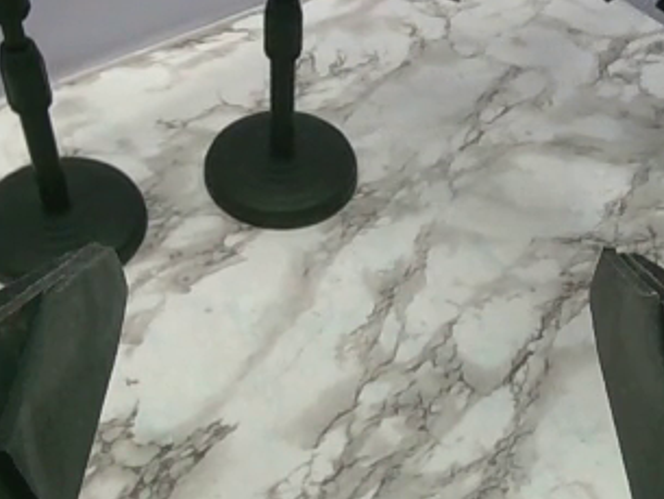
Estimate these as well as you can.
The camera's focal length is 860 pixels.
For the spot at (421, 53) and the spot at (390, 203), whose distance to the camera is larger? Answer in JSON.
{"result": "spot at (421, 53)"}

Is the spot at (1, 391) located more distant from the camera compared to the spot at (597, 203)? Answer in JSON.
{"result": false}

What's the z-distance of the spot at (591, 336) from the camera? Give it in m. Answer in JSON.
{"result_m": 0.547}

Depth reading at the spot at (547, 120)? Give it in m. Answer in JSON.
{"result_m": 0.682}

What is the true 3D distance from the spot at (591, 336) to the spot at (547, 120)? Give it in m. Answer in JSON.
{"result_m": 0.210}

